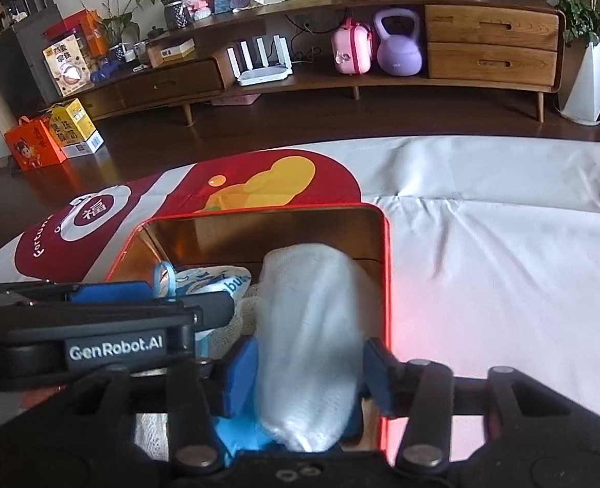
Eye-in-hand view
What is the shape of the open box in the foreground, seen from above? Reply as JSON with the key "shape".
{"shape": "rectangular"}
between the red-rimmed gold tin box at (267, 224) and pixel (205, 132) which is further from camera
Pixel (205, 132)
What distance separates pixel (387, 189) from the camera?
0.327 metres
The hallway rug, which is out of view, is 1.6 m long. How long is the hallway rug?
1.6 m long
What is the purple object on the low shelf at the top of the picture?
It is a purple kettlebell.
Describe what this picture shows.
A gripper with dark jaws is at a whitish bundle in an open red-rimmed box on a white covering, with a wooden cabinet in the background.
